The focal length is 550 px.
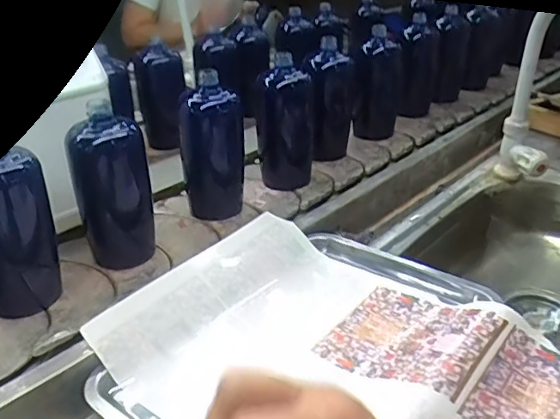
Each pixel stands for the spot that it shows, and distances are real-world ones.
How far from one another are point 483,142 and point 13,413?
104.2 centimetres

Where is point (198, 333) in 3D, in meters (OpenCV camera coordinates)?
(-0.083, 0.126, 0.563)

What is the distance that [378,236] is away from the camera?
2.505ft

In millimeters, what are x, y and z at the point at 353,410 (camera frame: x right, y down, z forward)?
(30, 84, 230)

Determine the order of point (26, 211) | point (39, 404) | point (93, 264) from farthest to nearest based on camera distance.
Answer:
point (93, 264) → point (26, 211) → point (39, 404)

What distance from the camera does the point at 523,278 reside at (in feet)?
2.772

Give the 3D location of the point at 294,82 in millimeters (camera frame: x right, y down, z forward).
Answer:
(20, -181, 791)

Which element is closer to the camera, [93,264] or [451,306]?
[451,306]

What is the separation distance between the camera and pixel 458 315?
1.774ft

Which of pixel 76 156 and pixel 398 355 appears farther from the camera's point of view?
pixel 76 156

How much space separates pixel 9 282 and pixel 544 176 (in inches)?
30.62

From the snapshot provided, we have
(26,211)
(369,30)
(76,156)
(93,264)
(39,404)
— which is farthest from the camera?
(369,30)

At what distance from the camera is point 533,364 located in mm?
495

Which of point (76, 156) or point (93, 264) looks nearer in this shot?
point (76, 156)

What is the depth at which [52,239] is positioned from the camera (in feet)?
1.911

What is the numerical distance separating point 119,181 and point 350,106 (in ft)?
1.574

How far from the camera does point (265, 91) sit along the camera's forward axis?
2.596ft

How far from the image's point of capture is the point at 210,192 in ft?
2.487

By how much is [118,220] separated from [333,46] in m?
0.454

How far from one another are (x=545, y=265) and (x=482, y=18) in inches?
23.33

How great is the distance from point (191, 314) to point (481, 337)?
0.923ft

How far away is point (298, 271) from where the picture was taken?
2.110 feet

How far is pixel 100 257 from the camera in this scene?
65.1cm
